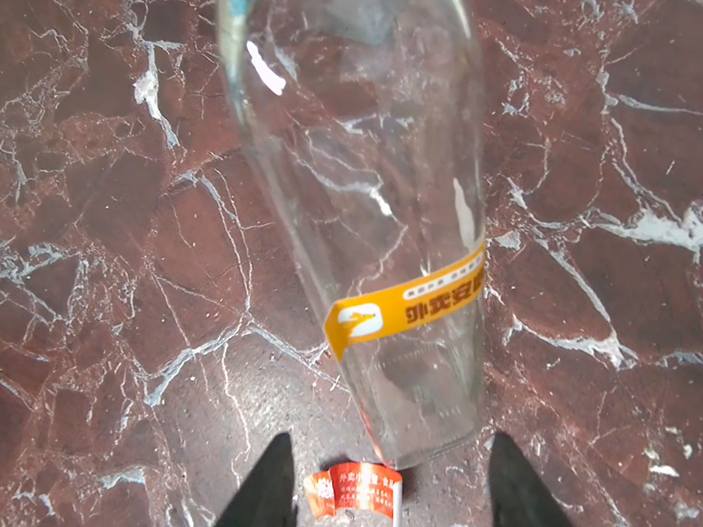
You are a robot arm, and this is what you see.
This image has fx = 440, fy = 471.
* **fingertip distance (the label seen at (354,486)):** 17.2 centimetres
